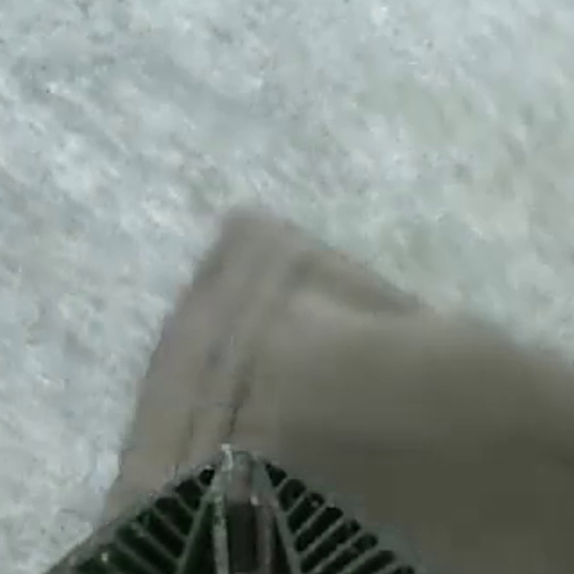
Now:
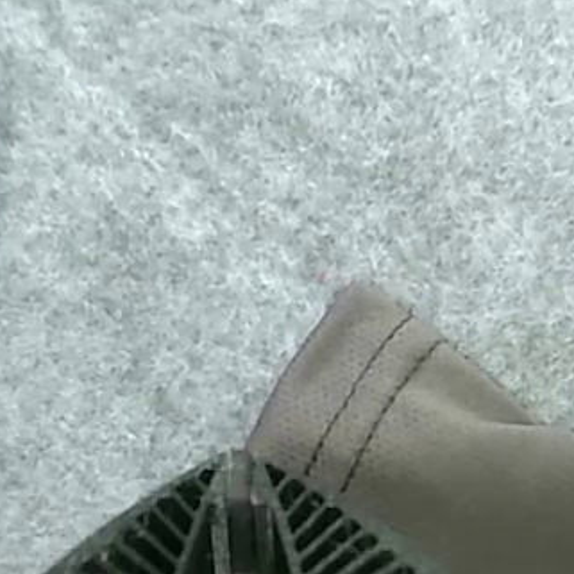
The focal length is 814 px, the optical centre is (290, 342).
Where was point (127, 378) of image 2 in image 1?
[37, 328]
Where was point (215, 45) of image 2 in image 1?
[84, 5]
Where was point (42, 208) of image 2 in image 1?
out of view
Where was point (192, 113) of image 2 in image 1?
[68, 72]
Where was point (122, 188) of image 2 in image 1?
[12, 152]
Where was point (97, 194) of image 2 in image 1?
out of view
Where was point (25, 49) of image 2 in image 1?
out of view
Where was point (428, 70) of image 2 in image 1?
out of view
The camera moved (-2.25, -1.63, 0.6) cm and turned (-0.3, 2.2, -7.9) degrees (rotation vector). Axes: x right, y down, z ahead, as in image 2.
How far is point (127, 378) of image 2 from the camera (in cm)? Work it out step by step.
Same point in image 1: (37, 328)
Lens distortion: small
Corrected for the turn = (37, 328) rotated by (0.3, -2.2, 7.9) degrees = (7, 286)
Parallax in x = 7 − 127 = -120 px
Pixels from centre = 7 − 290 = -283 px
Depth = (focal length × move right − pixels from centre × move ahead) ÷ parallax = (814 × (-2.25) − (-283) × 0.6) ÷ (-120) = (-1831.5 − (-169.8)) ÷ (-120) = -1661.7 ÷ (-120) = 13.8 cm
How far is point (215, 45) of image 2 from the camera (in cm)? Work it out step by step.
Same point in image 1: (84, 5)
Lens distortion: small
Corrected for the turn = (84, 5) rotated by (0.3, -2.2, 7.9) degrees = (99, -31)
Parallax in x = 99 − 215 = -116 px
Pixels from centre = 99 − 290 = -191 px
Depth = (focal length × move right − pixels from centre × move ahead) ÷ parallax = (814 × (-2.25) − (-191) × 0.6) ÷ (-116) = (-1831.5 − (-114.6)) ÷ (-116) = -1716.9 ÷ (-116) = 14.8 cm
